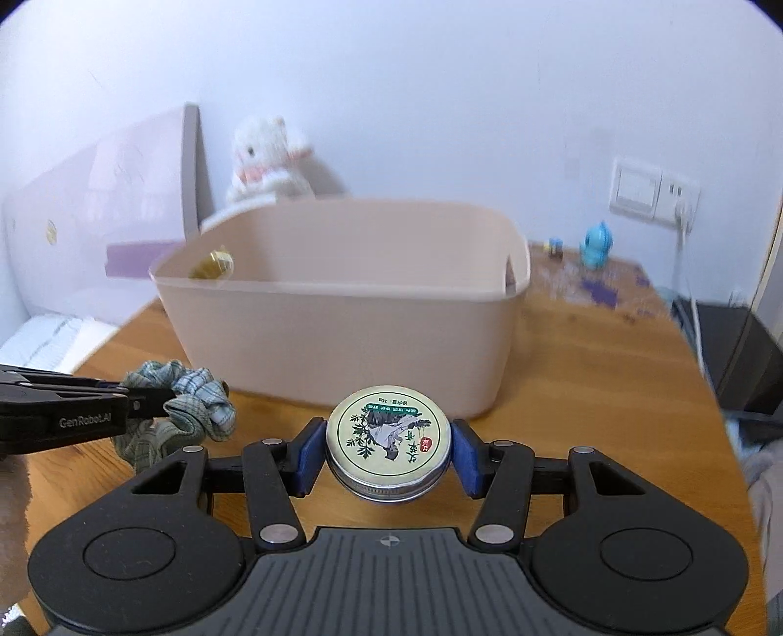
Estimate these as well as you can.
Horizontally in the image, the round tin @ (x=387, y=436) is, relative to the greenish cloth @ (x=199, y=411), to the right.
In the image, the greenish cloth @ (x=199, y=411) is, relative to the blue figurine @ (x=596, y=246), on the left.
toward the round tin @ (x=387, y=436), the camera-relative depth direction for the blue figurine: closer
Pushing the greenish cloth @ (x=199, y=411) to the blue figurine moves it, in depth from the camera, farther
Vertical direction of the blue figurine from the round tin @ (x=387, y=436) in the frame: up
